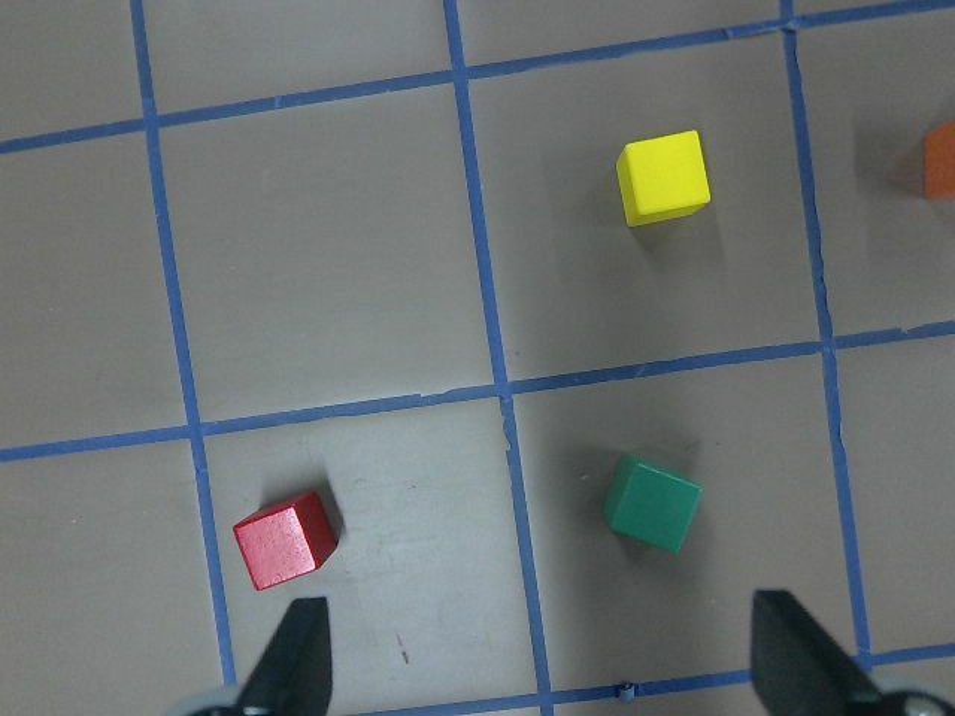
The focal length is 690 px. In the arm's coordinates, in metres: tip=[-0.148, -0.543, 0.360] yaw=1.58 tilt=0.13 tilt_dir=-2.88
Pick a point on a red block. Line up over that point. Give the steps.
Red block: pixel (287, 540)
Going straight down, the gripper lands at: (519, 445)
Gap right in the image ~ -0.163 m
Gap up in the image ~ -0.060 m
Image right, in the arm's axes = (cos(yaw), sin(yaw)) = (cos(1.58), sin(1.58)) = (-0.009, 1.000)
Image up, in the arm's axes = (-sin(yaw), cos(yaw)) = (-1.000, -0.009)
Move = gap right * image right + gap up * image up = -0.163 * (-0.009, 1.000) + (-0.060) * (-1.000, -0.009) = (0.061, -0.162) m
Goal = tip + move = (-0.148, -0.543) + (0.061, -0.162) = (-0.087, -0.705) m
Distance to move = sqrt(0.061**2 + (-0.162)**2) = 0.173 m
Already lined up (within 0.02 m)? 0.173 >= 0.02, so no
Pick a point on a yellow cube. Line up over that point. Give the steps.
Yellow cube: pixel (661, 170)
Going straight down, the gripper lands at: (519, 445)
Gap right in the image ~ 0.098 m
Gap up in the image ~ 0.187 m
Image right, in the arm's axes = (cos(yaw), sin(yaw)) = (cos(1.58), sin(1.58)) = (-0.009, 1.000)
Image up, in the arm's axes = (-sin(yaw), cos(yaw)) = (-1.000, -0.009)
Move = gap right * image right + gap up * image up = 0.098 * (-0.009, 1.000) + 0.187 * (-1.000, -0.009) = (-0.188, 0.096) m
Goal = tip + move = (-0.148, -0.543) + (-0.188, 0.096) = (-0.336, -0.447) m
Distance to move = sqrt((-0.188)**2 + 0.096**2) = 0.211 m
Already lined up (within 0.02 m)? 0.211 >= 0.02, so no
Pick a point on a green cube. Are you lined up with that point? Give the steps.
Green cube: pixel (651, 503)
Going straight down, the gripper lands at: (519, 445)
Gap right in the image ~ 0.088 m
Gap up in the image ~ -0.036 m
Image right, in the arm's axes = (cos(yaw), sin(yaw)) = (cos(1.58), sin(1.58)) = (-0.009, 1.000)
Image up, in the arm's axes = (-sin(yaw), cos(yaw)) = (-1.000, -0.009)
Move = gap right * image right + gap up * image up = 0.088 * (-0.009, 1.000) + (-0.036) * (-1.000, -0.009) = (0.035, 0.088) m
Goal = tip + move = (-0.148, -0.543) + (0.035, 0.088) = (-0.113, -0.455) m
Distance to move = sqrt(0.035**2 + 0.088**2) = 0.095 m
Lined up (within 0.02 m)? 0.095 >= 0.02, so no
